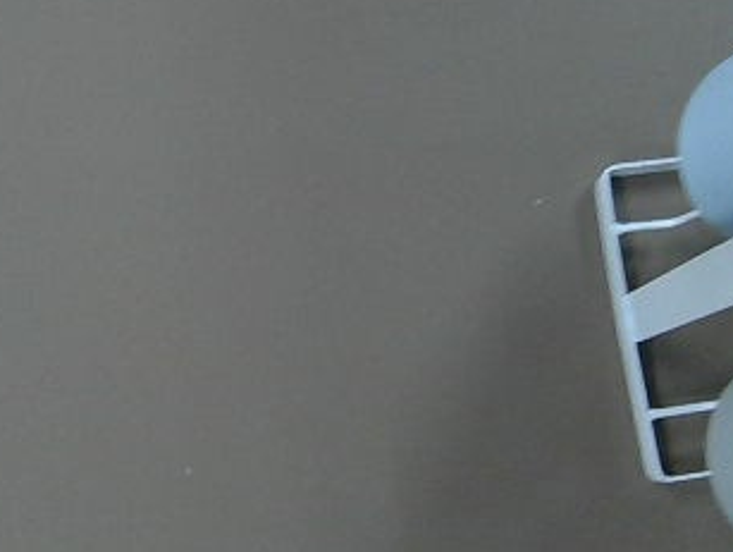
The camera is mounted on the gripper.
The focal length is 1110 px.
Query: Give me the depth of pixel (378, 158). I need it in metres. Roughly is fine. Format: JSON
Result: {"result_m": 0.49}
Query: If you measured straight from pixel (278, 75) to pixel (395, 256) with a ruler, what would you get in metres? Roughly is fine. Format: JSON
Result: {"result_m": 0.10}
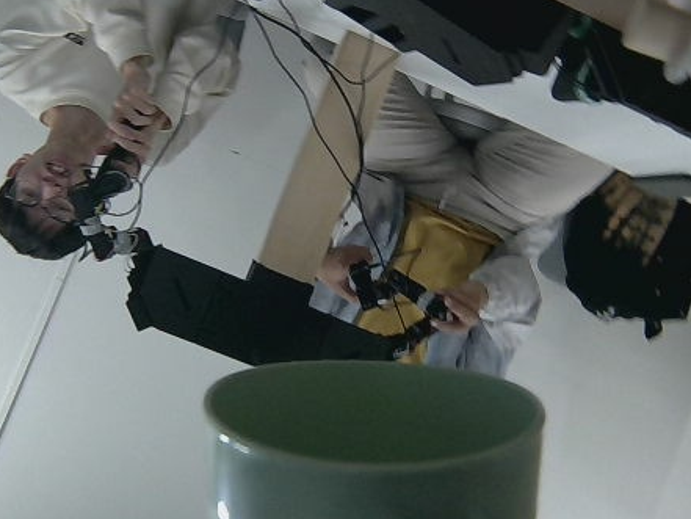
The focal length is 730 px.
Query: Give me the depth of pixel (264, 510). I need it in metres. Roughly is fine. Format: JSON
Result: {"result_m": 0.13}
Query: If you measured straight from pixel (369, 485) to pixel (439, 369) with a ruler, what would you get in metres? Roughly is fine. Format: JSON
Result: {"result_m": 0.05}
